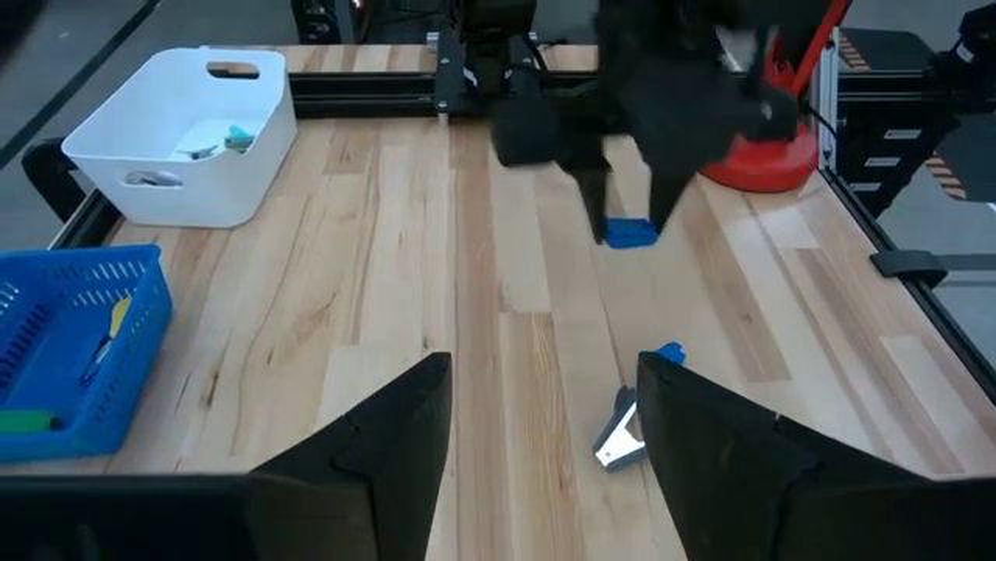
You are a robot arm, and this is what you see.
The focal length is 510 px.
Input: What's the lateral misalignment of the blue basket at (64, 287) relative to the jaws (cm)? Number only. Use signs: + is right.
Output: -34.9
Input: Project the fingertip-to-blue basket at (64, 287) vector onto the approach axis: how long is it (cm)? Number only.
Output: 26.4
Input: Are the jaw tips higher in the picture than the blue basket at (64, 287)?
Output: no
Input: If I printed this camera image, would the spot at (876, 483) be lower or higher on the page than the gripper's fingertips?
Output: lower
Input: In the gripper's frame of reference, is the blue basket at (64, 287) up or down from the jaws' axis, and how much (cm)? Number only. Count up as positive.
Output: -7.8
